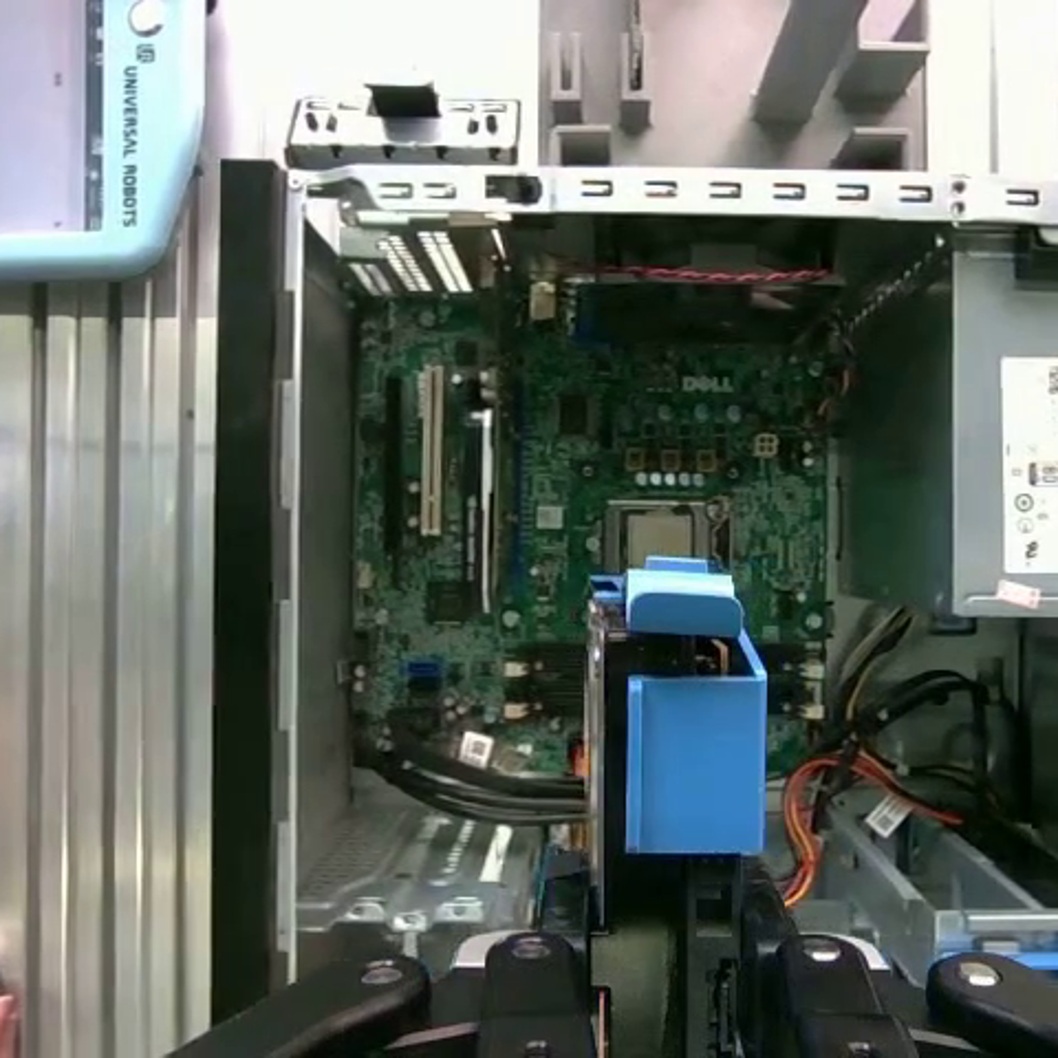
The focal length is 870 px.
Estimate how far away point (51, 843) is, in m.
0.462
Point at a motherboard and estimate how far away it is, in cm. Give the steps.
Location: (543, 452)
Opposite edges: (354, 532), (826, 525)
Span in the image = sqrt((826 - 354)^2 + (532 - 525)^2) = 472 px
Physical span: about 24.4 cm
Depth = focal length * physical span / span in the image = 870 * 24.4 / 472 = 45.0 cm
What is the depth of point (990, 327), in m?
0.314
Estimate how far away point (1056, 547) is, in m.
0.313
